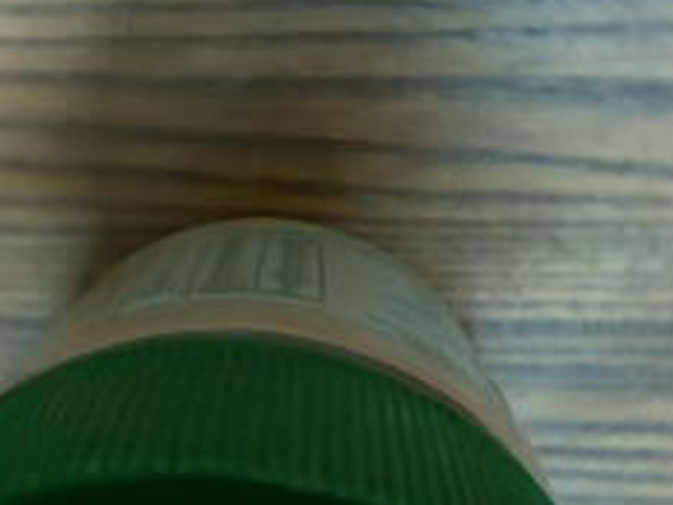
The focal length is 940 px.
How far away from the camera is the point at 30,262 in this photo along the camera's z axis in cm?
14.0

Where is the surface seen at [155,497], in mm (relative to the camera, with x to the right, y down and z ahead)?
(-11, 14, 55)

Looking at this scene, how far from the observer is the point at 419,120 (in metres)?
0.135

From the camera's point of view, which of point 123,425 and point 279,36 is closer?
point 123,425

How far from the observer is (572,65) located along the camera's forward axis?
0.437 feet

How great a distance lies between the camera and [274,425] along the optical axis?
0.202 ft

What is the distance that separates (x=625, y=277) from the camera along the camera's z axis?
0.140 m

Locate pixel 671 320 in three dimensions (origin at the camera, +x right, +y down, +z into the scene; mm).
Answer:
(48, 10, 141)

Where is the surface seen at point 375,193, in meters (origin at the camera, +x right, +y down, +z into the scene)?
(0.005, -0.009, 0.137)

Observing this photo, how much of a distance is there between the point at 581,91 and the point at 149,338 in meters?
0.082

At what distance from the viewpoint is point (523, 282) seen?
0.460ft

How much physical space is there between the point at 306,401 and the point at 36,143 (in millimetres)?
86

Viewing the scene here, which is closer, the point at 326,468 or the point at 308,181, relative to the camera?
the point at 326,468

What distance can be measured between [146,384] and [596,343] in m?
0.092

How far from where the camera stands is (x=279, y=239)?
13.1 cm

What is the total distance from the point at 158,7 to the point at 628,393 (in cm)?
8.9

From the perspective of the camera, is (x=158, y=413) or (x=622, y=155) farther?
(x=622, y=155)

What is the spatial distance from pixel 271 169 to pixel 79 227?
3.0 centimetres

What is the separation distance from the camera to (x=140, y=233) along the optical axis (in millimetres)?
139

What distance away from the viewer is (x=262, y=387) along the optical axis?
0.066 metres

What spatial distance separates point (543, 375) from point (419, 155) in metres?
0.038
